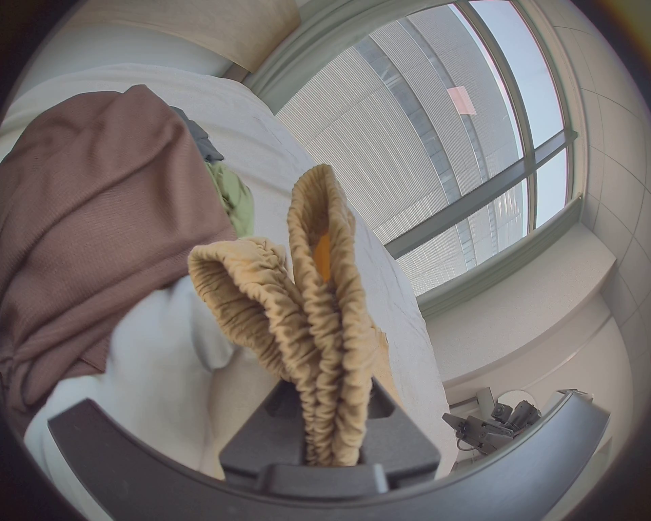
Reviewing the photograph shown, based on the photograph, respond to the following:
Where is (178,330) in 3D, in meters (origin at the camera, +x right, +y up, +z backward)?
(-0.100, -0.047, -0.093)

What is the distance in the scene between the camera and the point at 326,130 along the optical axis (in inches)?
35.71

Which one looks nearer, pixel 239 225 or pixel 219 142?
pixel 239 225

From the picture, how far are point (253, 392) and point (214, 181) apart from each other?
0.739ft

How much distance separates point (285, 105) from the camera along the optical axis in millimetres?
788

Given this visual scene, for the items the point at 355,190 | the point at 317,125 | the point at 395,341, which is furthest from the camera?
the point at 355,190

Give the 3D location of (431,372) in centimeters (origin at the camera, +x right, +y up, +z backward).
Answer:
(51.7, -54.3, -68.5)

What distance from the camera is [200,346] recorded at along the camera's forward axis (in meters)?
0.103

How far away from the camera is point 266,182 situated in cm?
34.8

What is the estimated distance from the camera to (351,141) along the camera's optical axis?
37.69 inches

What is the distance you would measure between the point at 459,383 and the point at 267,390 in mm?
2567

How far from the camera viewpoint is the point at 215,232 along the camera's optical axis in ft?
0.480

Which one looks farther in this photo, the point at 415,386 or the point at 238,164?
the point at 415,386

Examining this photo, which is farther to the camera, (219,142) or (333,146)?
(333,146)

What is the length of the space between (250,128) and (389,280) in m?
0.855

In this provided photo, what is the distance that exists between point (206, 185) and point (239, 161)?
0.207 m

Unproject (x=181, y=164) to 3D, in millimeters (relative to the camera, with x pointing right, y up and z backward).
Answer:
(-131, 89, -120)

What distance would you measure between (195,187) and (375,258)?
773 mm

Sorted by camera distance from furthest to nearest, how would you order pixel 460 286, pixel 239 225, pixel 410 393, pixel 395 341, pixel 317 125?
pixel 460 286, pixel 317 125, pixel 395 341, pixel 410 393, pixel 239 225

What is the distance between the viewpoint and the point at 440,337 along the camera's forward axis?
1.601 meters

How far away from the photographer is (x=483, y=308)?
145.4cm

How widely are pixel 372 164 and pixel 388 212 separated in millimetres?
398

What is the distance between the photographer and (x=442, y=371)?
55.53 inches
